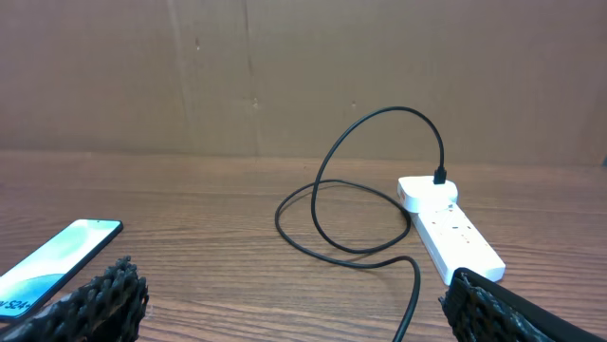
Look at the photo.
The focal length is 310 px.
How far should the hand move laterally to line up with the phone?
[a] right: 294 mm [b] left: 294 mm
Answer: b
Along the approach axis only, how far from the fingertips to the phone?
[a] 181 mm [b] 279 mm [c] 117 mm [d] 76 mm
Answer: a
